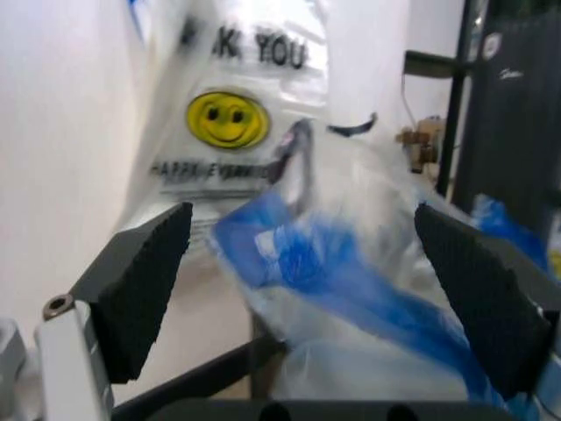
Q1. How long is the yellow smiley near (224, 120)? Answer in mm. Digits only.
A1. 121

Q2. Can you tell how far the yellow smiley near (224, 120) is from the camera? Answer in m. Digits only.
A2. 0.412

